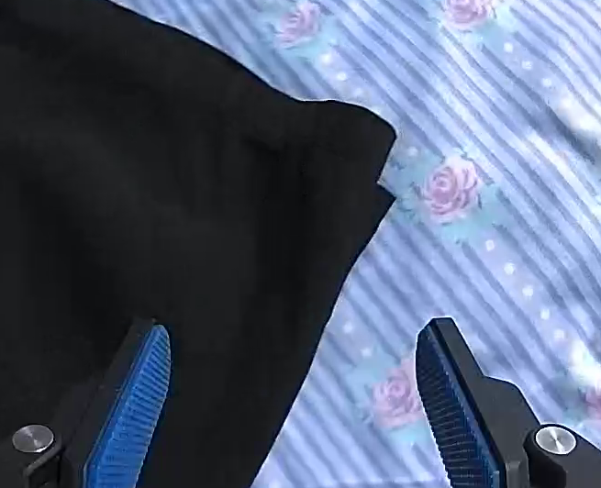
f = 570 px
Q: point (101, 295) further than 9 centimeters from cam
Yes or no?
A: Yes.
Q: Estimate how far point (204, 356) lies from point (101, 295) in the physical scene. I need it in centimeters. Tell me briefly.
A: Approximately 4.2 centimeters.
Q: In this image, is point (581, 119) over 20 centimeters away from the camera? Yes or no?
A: No.
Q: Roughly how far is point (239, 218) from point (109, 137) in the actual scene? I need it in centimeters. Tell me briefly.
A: roughly 6.2 centimeters
